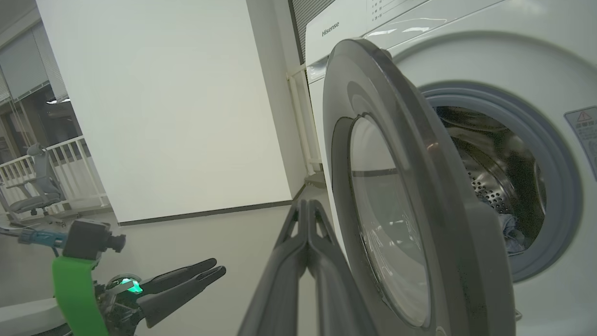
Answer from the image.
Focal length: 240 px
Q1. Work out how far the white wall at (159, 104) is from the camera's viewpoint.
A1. It's roughly 1.75 m from the lens.

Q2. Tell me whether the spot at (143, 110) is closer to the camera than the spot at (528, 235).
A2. no

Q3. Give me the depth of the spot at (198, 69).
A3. It's roughly 1.60 m from the lens.

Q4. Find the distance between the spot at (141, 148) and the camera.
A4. Its depth is about 1.84 m.

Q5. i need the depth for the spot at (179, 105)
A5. The camera is 1.71 m from the spot at (179, 105).

